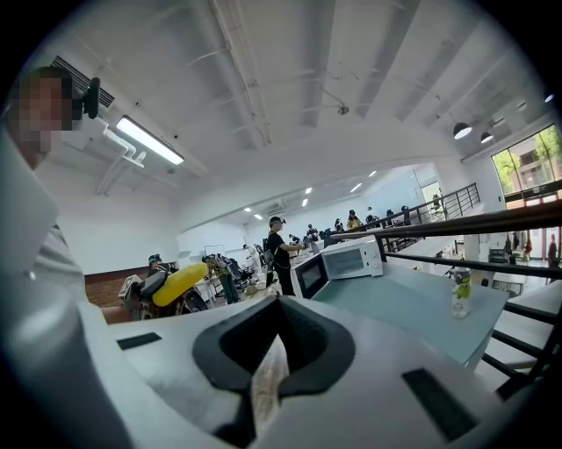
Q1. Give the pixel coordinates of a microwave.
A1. [343, 260]

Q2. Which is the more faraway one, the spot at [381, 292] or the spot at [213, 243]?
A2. the spot at [213, 243]

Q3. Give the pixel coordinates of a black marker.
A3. not found

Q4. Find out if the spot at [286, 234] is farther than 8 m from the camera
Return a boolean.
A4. false

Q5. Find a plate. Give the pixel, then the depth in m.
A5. no plate visible

